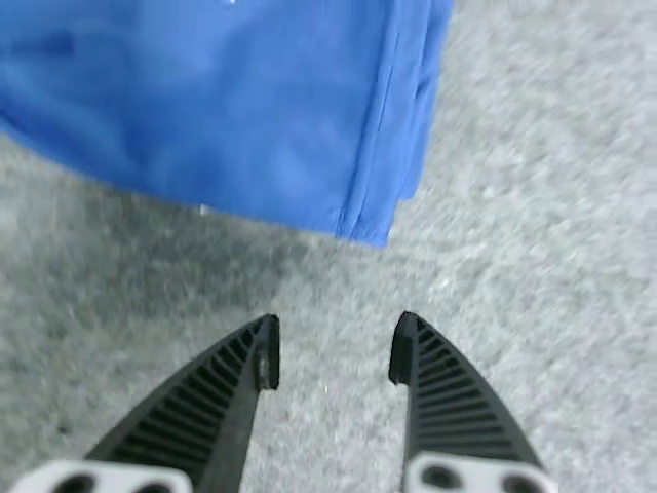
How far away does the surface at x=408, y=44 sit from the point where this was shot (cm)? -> 18.2 centimeters
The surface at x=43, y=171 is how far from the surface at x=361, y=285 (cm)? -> 13.7 centimeters
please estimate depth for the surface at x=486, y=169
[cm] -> 18.5 centimeters
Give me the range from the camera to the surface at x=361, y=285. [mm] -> 180 millimeters
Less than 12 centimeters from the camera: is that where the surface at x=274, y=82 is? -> no
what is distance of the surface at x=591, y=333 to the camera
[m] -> 0.175 meters
